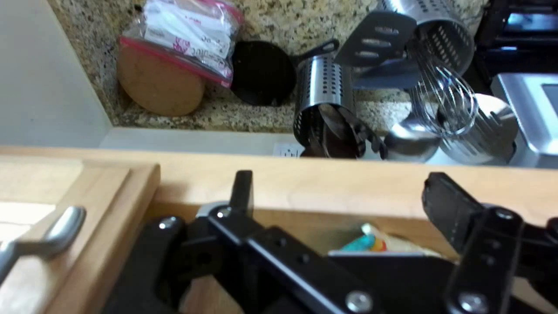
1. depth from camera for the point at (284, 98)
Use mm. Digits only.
721
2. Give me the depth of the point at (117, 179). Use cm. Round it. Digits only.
18
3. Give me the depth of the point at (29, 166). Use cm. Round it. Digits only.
19
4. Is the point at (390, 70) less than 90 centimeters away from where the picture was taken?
Yes.
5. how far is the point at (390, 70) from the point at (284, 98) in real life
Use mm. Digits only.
334
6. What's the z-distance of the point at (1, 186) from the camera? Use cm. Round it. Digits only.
18
